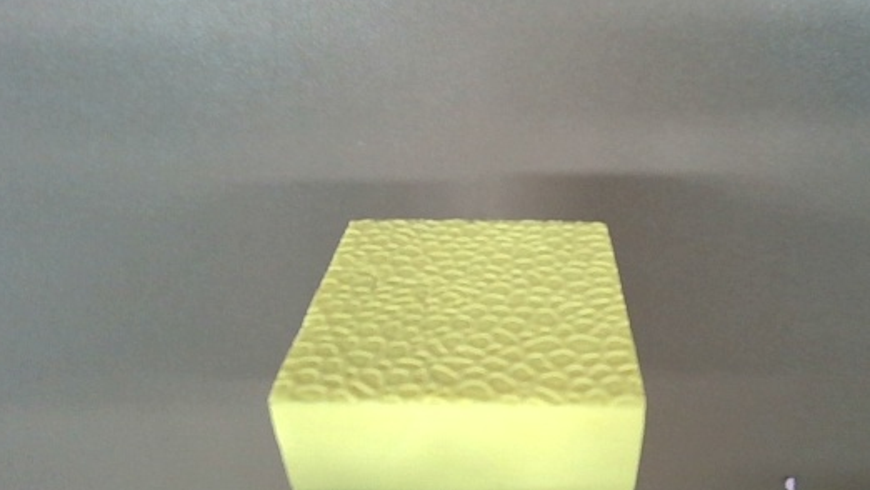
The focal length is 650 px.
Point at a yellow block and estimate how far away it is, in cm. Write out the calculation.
Pixel: (455, 402)
Edges: (273, 420), (642, 425)
Size in pixels = √((642 − 273)² + (425 − 420)²) = 369 px
True size ≈ 5.9 cm
Distance = focal length × true size / size in pixels = 650 × 5.9 / 369 = 10.4 cm
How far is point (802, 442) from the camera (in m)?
0.268
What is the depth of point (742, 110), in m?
0.221
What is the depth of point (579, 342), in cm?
11.4
